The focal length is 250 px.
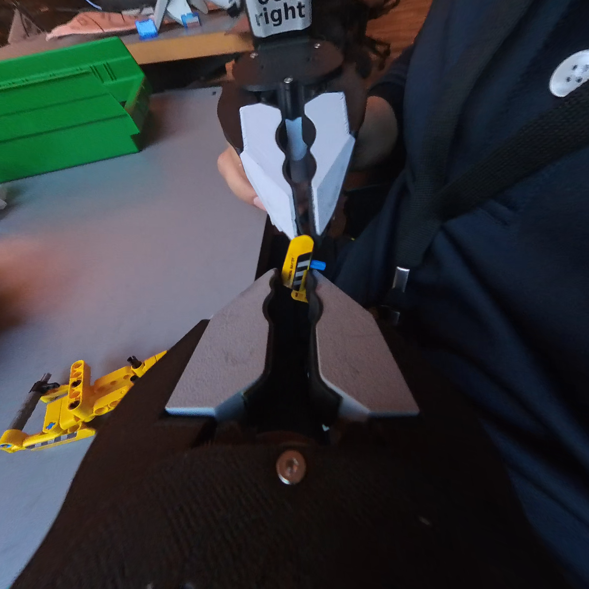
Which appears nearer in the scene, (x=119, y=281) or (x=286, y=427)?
(x=286, y=427)

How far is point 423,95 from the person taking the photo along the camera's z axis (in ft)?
0.479

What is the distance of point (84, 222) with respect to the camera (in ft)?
0.990

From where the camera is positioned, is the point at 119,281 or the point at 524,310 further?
the point at 119,281

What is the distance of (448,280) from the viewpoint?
132 millimetres

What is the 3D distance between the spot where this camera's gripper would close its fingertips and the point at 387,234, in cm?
7.5

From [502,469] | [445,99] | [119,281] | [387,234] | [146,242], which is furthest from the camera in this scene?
[146,242]

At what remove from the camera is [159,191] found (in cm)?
32.4

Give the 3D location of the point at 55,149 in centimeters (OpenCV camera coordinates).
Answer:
(-35.1, -21.3, 36.3)

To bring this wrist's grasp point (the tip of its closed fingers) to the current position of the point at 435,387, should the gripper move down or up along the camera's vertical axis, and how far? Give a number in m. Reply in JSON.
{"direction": "down", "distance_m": 0.041}

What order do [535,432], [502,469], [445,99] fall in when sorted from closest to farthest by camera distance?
[502,469] < [535,432] < [445,99]

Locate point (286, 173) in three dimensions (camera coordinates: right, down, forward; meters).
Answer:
(-0.004, -0.065, 0.132)

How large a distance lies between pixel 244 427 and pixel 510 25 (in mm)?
195

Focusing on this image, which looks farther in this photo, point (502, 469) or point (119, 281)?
point (119, 281)

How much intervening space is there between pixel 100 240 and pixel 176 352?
0.280 meters

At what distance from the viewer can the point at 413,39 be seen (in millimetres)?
2846

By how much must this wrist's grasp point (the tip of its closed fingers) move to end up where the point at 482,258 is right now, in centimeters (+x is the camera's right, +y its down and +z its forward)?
(8.7, -0.2, -3.8)

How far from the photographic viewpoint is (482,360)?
11.5cm

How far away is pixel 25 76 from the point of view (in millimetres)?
429

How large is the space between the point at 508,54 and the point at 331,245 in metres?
0.241

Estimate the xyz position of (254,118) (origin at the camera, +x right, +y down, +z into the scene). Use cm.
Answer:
(-2.4, -10.6, 14.9)

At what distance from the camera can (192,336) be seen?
8.6 centimetres

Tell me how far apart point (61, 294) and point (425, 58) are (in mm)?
355

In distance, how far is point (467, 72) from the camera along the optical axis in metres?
0.109

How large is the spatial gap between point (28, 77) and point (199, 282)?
0.563 metres

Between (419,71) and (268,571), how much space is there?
0.742 feet

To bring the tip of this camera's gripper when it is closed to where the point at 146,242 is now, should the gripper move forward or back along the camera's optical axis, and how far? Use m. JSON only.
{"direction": "forward", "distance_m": 0.116}
